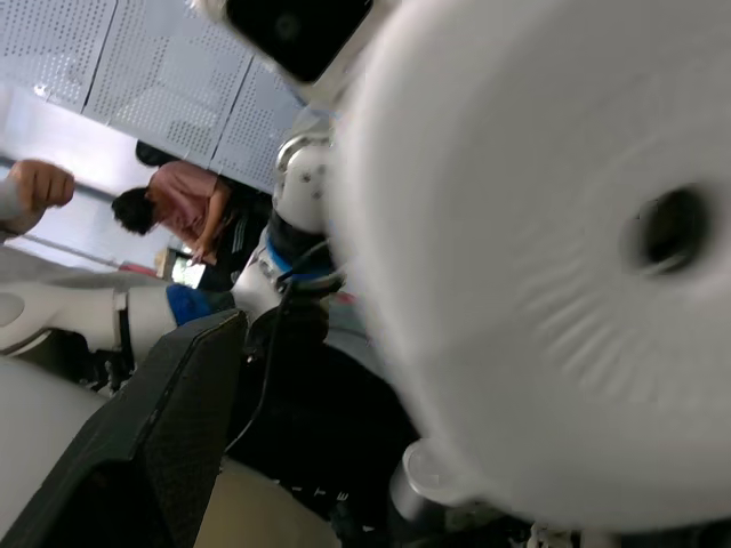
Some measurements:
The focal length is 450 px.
**How far does the spot at pixel column 446, row 35 lie from the point of view of this shot?
a: 2.0 centimetres
b: 3.9 centimetres
c: 7.6 centimetres**
c

**depth from camera for the spot at pixel column 547, row 156
a: 67.4 centimetres
b: 7.9 centimetres
c: 33.0 centimetres
d: 16.1 centimetres**
b

**camera to the spot at pixel column 69, row 91 distance pls
a: 66.8 centimetres
b: 35.8 centimetres
c: 124.8 centimetres
d: 19.1 centimetres**
c

**How far back from the lens is the spot at pixel column 700, row 31?
a: 11.6 centimetres
b: 7.3 centimetres**
b

**Has the spot at pixel column 673, row 30 got more than 4 centimetres of space between it and the camera?
a: Yes
b: No**
a

**How much distance separates the camera from the spot at pixel column 175, row 469?
a: 6.8 centimetres
b: 3.5 centimetres
c: 1.8 centimetres**
a

